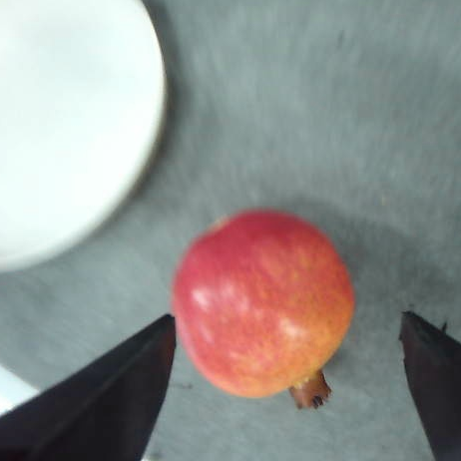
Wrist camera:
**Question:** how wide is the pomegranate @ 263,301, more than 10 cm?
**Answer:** no

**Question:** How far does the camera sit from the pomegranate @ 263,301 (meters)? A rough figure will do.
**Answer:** Around 0.16 m.

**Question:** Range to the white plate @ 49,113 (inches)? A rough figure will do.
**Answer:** Looks like 12 in.

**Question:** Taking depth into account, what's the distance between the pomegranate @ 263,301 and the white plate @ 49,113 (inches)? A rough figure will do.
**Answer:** Roughly 9 in in a straight line.

